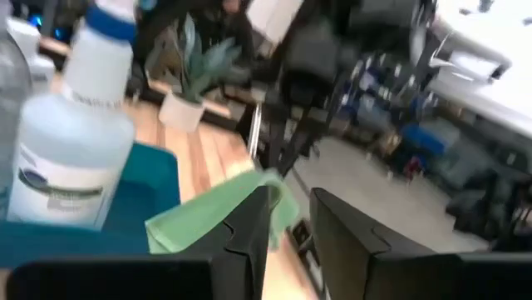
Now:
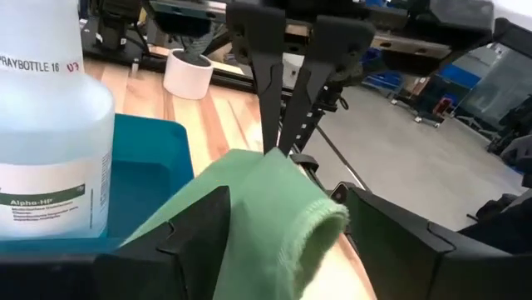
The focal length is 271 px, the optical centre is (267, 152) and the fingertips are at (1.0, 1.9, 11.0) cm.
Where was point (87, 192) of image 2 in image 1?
[101, 196]
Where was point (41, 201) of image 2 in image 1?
[70, 196]
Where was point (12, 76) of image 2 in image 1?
[83, 108]
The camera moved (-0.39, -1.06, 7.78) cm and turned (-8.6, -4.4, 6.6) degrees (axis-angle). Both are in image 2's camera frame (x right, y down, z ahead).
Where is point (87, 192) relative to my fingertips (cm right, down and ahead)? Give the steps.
Same point in image 1: (101, 196)
Lens distortion: small
Corrected for the turn = (101, 196) rotated by (8.6, 4.4, -6.6) degrees = (134, 171)
Disparity in x = 134 - 87 = 47 px
Pixels from centre = 134 - 267 = -133 px
Depth = (focal length · move right - pixels from centre · move ahead) / disparity = (271 · (-0.39) - (-133) · 7.78) / 47 = (-105.69 - (-1034.74)) / 47 = 929.05 / 47 = 19.8 cm
Right of the camera ≈ -13.4 cm
Down from the camera ≈ 2.9 cm
From the fingertips = (right, down, depth) - fingertips = (-13.4, 2.9, 19.8) - (1.0, 1.9, 11.0) = (-14.4, 1.0, 8.8) cm
Between the fingers? no
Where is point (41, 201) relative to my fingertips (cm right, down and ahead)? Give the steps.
Same point in image 1: (70, 196)
Lens distortion: small
Corrected for the turn = (70, 196) rotated by (8.6, 4.4, -6.6) degrees = (107, 174)
Disparity in x = 107 - 41 = 66 px
Pixels from centre = 107 - 267 = -160 px
Depth = (focal length · move right - pixels from centre · move ahead) / disparity = (271 · (-0.39) - (-160) · 7.78) / 66 = (-105.69 - (-1244.8)) / 66 = 1139.11 / 66 = 17.3 cm
Right of the camera ≈ -14.8 cm
Down from the camera ≈ 3.1 cm
From the fingertips = (right, down, depth) - fingertips = (-14.8, 3.1, 17.3) - (1.0, 1.9, 11.0) = (-15.8, 1.2, 6.3) cm
Between the fingers? no
